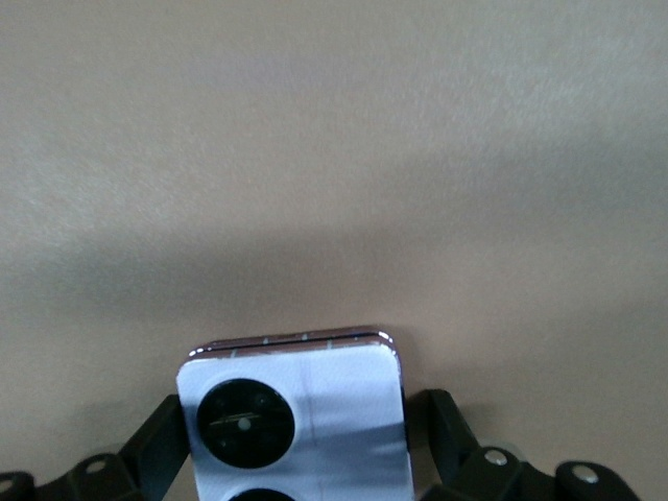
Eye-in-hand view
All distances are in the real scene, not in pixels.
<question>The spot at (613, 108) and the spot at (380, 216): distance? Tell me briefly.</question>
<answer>About 80 millimetres apart.</answer>
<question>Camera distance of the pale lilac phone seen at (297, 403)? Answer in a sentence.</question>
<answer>The camera is 128 millimetres from the pale lilac phone seen at (297, 403).</answer>
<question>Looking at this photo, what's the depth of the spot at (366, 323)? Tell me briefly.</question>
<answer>140 millimetres.</answer>
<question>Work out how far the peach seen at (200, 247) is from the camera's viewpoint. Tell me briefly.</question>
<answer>This photo doesn't show any peach.</answer>
